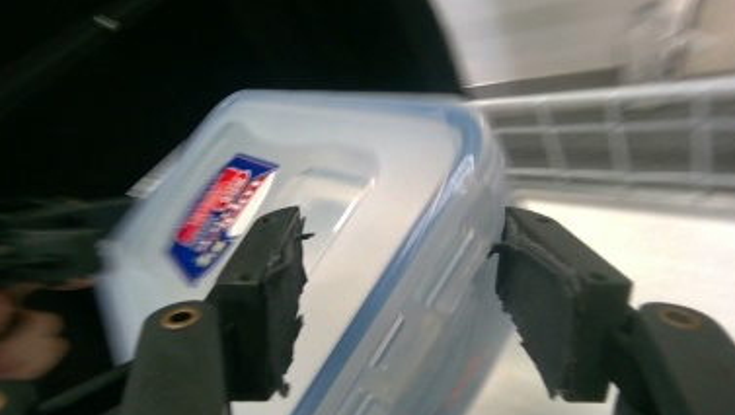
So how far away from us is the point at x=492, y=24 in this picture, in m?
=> 1.67
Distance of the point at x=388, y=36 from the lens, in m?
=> 1.30
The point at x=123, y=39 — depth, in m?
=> 1.07
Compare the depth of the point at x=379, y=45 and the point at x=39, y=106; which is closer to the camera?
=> point at x=39, y=106
